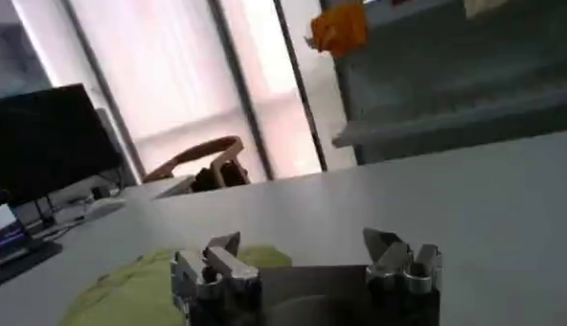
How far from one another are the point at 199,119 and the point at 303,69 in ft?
2.81

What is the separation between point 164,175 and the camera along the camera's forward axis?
1.95m

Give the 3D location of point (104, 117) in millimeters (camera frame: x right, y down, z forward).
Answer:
(-1373, -348, 2497)

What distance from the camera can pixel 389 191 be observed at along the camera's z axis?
0.45 m

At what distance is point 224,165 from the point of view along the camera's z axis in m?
1.76

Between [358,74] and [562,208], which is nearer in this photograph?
[562,208]

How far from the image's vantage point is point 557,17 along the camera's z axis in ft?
3.44

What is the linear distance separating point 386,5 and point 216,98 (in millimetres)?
1245

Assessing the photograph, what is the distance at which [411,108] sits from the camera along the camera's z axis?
120.5 cm

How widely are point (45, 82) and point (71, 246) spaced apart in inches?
99.19

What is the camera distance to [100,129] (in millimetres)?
1196

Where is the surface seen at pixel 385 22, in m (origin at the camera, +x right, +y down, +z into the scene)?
(0.322, -0.440, 0.994)

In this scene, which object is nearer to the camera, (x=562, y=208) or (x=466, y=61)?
(x=562, y=208)

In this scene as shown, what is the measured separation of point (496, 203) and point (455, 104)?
848 mm

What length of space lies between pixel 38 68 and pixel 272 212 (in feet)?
9.63

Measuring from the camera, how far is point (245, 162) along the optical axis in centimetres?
212.9

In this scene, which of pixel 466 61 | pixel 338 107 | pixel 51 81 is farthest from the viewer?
pixel 51 81

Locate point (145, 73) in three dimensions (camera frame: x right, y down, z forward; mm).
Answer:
(-966, -625, 2271)

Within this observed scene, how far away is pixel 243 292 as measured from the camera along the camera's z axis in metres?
0.14

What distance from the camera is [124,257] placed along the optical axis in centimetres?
54.3

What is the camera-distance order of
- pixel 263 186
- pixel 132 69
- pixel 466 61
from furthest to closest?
pixel 132 69
pixel 466 61
pixel 263 186

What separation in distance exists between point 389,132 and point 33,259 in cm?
100.7

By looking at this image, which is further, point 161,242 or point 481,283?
point 161,242
